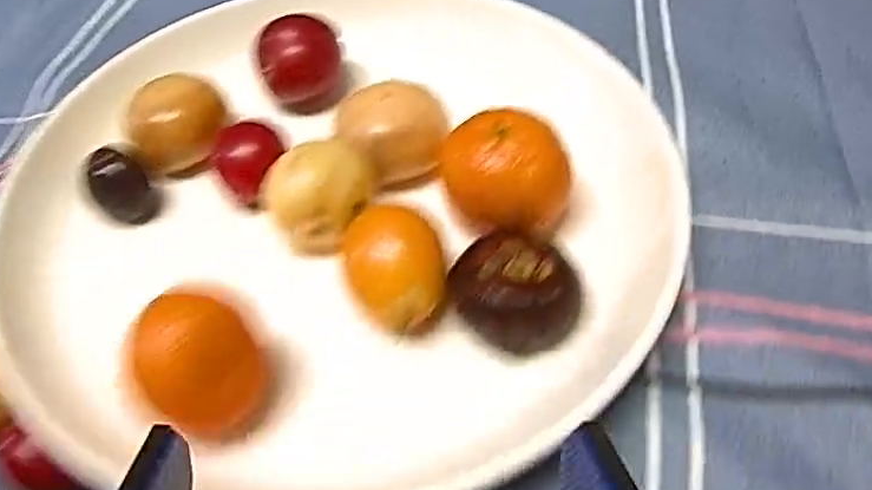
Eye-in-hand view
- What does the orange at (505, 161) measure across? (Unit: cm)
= 4.4
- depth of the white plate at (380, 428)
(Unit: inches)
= 8.5
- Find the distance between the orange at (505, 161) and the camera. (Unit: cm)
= 23.5
